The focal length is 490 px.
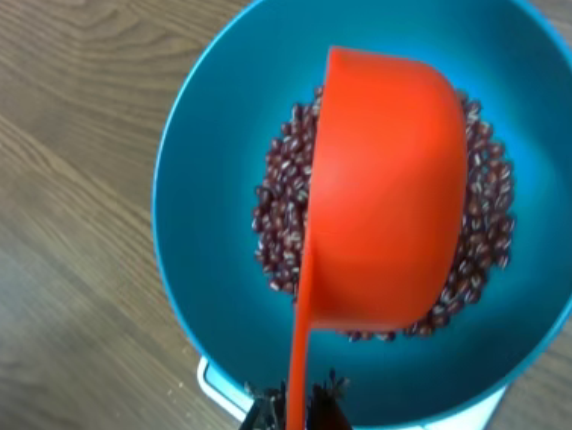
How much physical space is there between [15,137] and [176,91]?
0.567ft

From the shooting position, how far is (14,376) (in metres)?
0.401

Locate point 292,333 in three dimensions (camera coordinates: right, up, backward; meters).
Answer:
(0.003, -0.054, -0.225)

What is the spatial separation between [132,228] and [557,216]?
0.276 meters

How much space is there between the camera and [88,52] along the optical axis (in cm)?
39.5

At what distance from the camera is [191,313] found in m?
0.202

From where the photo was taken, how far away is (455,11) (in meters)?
0.177

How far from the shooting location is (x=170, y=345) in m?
0.329

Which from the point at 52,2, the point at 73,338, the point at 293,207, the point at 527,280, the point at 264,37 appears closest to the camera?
the point at 527,280

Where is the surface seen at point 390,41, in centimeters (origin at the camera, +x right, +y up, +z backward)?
(4.5, 7.4, -21.3)

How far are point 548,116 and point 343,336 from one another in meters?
0.126

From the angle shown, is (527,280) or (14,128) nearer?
(527,280)

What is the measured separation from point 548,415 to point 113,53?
37.0cm

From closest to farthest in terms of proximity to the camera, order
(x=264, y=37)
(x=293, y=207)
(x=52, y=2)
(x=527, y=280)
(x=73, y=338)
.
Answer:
1. (x=527, y=280)
2. (x=264, y=37)
3. (x=293, y=207)
4. (x=73, y=338)
5. (x=52, y=2)

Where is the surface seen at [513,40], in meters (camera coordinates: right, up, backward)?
(0.077, 0.059, -0.164)

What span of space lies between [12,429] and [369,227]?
16.32 inches

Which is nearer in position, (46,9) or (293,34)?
(293,34)

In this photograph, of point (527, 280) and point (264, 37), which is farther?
point (264, 37)

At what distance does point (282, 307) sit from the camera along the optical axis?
0.234 metres

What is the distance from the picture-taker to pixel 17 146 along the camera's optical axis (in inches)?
16.74

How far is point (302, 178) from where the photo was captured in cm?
23.3

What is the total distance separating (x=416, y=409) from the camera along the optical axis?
0.159m

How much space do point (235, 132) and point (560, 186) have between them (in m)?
0.140
